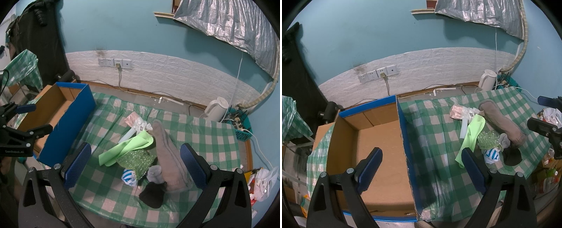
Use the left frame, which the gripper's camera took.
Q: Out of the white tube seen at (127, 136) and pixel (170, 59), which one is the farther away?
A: Pixel (170, 59)
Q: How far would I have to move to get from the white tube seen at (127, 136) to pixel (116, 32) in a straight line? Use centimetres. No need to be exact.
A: Roughly 76 cm
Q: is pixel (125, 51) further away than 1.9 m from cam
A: No
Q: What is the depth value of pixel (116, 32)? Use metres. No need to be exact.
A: Roughly 0.64 m
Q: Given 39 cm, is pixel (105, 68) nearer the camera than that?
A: No
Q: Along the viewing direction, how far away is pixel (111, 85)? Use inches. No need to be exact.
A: Roughly 43 in
